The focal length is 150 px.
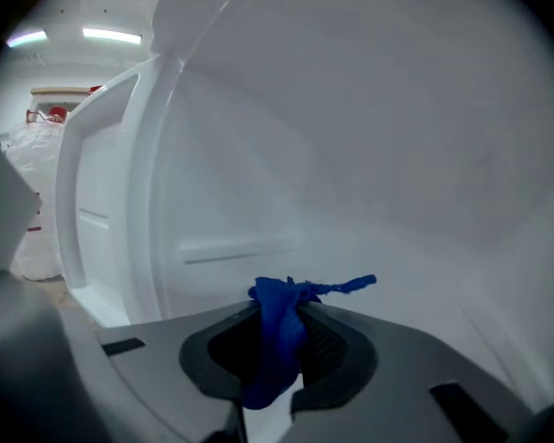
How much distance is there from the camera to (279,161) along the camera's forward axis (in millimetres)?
179

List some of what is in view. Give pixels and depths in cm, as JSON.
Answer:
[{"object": "white back wall", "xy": [381, 178], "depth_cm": 12.4}]

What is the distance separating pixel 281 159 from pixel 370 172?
10.5cm

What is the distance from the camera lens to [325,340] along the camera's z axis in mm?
61

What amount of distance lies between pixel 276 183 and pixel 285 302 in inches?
5.49

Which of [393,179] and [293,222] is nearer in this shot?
[393,179]

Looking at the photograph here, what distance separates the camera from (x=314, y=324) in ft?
0.232

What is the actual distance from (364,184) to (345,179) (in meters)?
0.022

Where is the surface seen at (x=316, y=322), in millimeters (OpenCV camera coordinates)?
(22, 57, 70)

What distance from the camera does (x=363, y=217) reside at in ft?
0.469

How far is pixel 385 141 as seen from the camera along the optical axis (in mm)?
112

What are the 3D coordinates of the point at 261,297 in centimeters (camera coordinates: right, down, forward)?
(-1.1, 5.2, 9.2)

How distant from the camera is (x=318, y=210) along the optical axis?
17.5 centimetres

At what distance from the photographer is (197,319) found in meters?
0.064

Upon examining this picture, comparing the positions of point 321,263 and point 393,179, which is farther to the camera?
point 321,263

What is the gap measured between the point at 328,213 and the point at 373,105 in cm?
12.7

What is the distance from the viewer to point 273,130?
0.549 ft

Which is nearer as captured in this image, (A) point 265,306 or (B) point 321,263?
(A) point 265,306
